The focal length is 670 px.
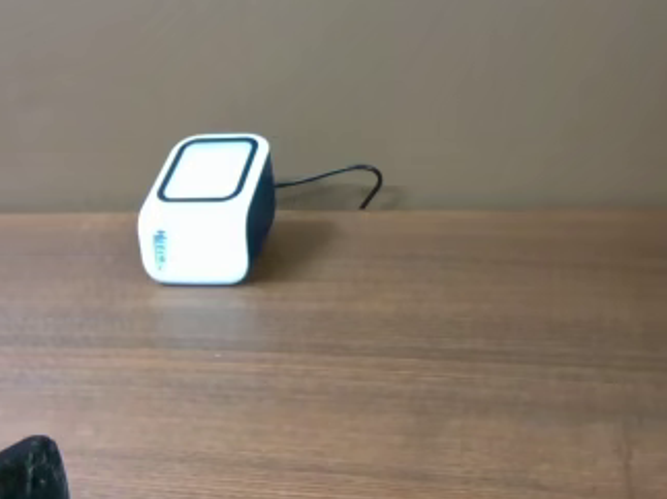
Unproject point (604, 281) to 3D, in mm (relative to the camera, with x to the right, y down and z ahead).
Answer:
(200, 24, 480)

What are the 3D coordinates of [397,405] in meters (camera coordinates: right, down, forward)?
(0.038, 0.089, 0.388)

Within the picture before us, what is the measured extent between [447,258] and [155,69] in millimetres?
329

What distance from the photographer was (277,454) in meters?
0.36

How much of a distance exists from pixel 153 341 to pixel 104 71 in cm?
30.4

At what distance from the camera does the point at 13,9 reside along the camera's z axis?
0.64m

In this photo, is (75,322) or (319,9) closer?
(75,322)

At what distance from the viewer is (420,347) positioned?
1.423 feet

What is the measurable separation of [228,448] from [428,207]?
33.7cm

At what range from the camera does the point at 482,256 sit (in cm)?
53.2

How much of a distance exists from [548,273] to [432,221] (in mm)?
134

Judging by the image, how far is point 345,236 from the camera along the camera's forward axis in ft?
1.95

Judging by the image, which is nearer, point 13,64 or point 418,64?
point 418,64

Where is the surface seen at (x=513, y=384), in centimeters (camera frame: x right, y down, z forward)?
(10.7, 8.0, 39.2)

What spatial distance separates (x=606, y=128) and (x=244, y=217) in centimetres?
32.1

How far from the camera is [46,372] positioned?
458 mm

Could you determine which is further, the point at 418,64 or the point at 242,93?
the point at 242,93

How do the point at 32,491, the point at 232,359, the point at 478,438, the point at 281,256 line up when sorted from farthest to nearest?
the point at 281,256, the point at 232,359, the point at 478,438, the point at 32,491

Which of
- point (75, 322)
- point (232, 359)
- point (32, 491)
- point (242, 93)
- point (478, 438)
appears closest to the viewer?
point (32, 491)

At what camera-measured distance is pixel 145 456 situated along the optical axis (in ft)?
1.23

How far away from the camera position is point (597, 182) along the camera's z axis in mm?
590

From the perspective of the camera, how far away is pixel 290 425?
1.256 feet

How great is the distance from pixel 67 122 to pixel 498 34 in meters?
0.43
